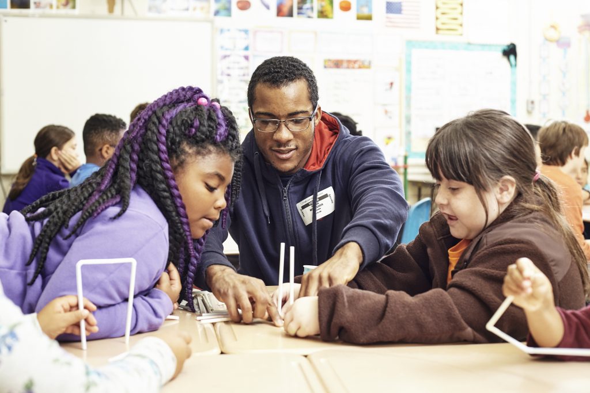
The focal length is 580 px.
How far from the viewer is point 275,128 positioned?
1.78 m

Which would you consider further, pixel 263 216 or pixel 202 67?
pixel 202 67

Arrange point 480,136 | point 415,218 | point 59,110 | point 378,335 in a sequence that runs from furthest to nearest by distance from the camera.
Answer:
1. point 59,110
2. point 415,218
3. point 480,136
4. point 378,335

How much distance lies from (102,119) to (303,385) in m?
3.29

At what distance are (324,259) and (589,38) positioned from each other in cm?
454

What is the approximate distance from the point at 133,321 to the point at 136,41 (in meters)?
3.89

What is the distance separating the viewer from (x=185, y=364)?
919 mm

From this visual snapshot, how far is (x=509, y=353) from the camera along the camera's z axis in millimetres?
991

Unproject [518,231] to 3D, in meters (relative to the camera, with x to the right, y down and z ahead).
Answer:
(0.43, 0.07, 1.12)

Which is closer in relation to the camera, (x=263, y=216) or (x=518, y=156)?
(x=518, y=156)

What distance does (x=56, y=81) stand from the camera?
14.8 feet

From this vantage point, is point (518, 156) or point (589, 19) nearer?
point (518, 156)

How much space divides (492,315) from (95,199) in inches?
31.2

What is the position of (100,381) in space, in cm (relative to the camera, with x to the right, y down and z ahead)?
(-22, 21, 66)

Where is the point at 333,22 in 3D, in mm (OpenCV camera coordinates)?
(331, -1480, 4941)

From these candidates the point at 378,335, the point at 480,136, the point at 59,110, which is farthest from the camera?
the point at 59,110

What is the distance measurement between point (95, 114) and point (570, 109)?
411cm

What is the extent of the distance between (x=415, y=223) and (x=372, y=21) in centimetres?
234

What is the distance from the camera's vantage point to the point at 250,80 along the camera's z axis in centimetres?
186

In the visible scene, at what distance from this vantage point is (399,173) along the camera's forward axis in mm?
5004

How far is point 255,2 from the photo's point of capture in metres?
4.79

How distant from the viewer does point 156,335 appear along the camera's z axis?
111cm

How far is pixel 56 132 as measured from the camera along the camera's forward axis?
156 inches
